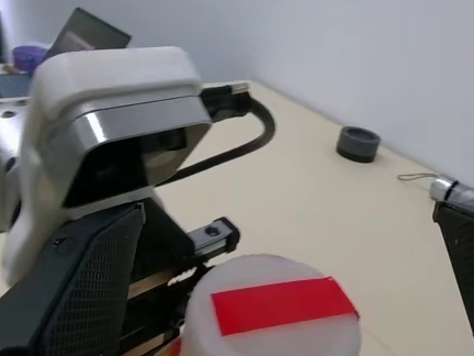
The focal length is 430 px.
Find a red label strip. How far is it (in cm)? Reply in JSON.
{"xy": [279, 303], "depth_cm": 11.2}
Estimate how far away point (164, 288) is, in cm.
16.6
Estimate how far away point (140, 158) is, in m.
0.14
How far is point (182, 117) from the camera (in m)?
0.13
